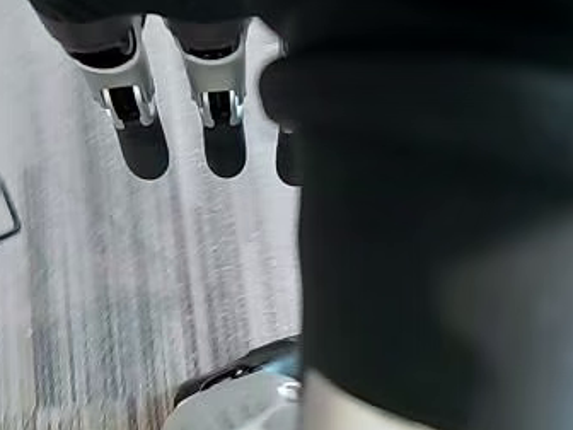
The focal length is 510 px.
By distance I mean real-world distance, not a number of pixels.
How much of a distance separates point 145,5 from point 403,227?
59 millimetres

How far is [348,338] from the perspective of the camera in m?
0.08

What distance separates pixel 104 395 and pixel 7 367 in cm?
13.0

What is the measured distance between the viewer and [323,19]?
6.9 cm

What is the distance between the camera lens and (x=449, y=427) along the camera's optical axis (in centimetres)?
7.1

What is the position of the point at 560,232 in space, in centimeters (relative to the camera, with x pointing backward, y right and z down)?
(-6.8, 3.4, 0.2)

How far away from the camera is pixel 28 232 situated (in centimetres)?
63.8

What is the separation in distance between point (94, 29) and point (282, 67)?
0.05 meters

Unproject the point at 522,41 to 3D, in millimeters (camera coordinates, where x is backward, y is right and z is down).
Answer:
(-57, 24, -18)

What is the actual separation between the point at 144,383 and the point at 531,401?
58.6 centimetres

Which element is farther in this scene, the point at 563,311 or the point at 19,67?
the point at 19,67

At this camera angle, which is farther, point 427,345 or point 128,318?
point 128,318

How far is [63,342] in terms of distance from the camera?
60.5 cm

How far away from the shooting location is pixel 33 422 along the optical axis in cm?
58.5

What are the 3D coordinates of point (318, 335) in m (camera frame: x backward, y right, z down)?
(-0.084, 0.005, 0.020)

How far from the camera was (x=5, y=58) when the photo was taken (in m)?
0.70

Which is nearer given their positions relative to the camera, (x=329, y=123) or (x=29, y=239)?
(x=329, y=123)

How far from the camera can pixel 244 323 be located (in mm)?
600

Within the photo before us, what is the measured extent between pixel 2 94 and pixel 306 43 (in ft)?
2.42

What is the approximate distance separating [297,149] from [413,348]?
37mm

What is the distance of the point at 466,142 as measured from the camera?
65 mm
